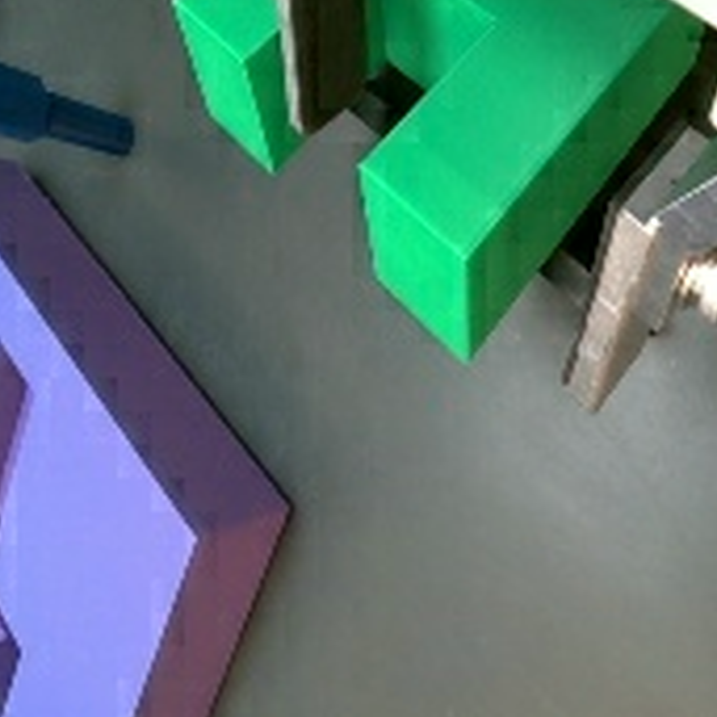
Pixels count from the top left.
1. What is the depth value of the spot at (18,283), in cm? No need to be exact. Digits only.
29
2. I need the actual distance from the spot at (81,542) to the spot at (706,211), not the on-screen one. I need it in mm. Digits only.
242
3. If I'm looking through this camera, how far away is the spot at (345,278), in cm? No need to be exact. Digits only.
26
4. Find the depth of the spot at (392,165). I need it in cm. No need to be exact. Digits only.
14
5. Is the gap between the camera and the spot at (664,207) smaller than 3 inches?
Nope.
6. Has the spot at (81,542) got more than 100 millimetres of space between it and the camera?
Yep.
